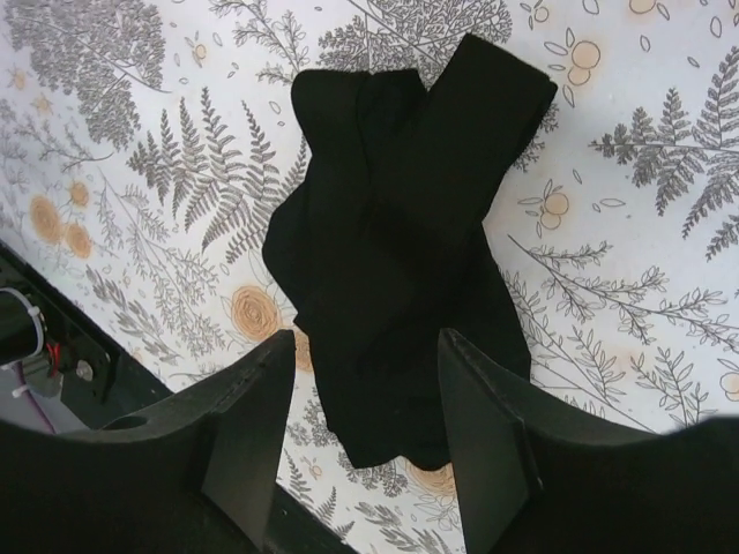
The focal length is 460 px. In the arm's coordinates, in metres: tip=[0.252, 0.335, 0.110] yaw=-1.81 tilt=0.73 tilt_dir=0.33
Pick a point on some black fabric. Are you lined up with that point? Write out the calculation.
Black fabric: pixel (378, 253)
Where the gripper would land if lowered straight down: (426, 292)
Error right in the image ~ -0.024 m
Error up in the image ~ 0.016 m
Image right, in the arm's axes = (cos(yaw), sin(yaw)) = (cos(-1.81), sin(-1.81)) = (-0.237, -0.972)
Image up, in the arm's axes = (-sin(yaw), cos(yaw)) = (0.972, -0.237)
Move = error right * image right + error up * image up = -0.024 * (-0.237, -0.972) + 0.016 * (0.972, -0.237) = (0.021, 0.020) m
Target = tip + move = (0.252, 0.335) + (0.021, 0.020) = (0.273, 0.355) m
Distance to move = sqrt(0.021**2 + 0.020**2) = 0.029 m
Lined up (within 0.02 m)? 0.029 >= 0.02, so no
